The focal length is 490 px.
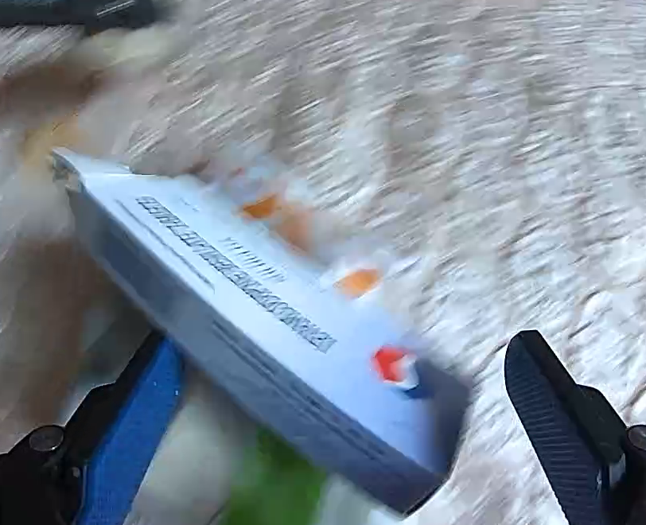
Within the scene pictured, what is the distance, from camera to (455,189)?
176 millimetres

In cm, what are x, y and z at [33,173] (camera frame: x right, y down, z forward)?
(-15.0, -4.2, 22.0)

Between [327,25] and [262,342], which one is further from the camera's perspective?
[327,25]

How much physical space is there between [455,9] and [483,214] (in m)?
0.121

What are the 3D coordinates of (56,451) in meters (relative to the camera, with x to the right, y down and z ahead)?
(-0.046, 0.034, 0.073)

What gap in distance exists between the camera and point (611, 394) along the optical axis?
13.5 cm

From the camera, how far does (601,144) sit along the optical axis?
0.566ft

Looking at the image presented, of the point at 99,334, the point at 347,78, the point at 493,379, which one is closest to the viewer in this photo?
the point at 493,379

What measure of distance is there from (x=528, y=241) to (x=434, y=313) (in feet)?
0.141

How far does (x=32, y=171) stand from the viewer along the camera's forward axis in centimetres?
22.1

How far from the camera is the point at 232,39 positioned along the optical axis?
23.2 cm

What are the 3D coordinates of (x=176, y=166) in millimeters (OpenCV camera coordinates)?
(-64, -40, 203)

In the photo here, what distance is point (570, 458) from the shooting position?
79 mm

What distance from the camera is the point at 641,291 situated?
14.6 centimetres

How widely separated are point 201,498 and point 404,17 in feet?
0.743

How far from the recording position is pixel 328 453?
0.328 feet

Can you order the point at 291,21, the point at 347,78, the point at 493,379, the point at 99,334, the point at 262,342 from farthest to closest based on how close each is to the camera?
the point at 291,21, the point at 347,78, the point at 99,334, the point at 493,379, the point at 262,342

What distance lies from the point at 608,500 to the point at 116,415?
0.090 meters

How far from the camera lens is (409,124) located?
0.192 meters

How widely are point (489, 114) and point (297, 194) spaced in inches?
3.37

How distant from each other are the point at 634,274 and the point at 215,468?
0.513ft

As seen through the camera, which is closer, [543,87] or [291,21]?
[543,87]

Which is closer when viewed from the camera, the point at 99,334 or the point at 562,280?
the point at 562,280
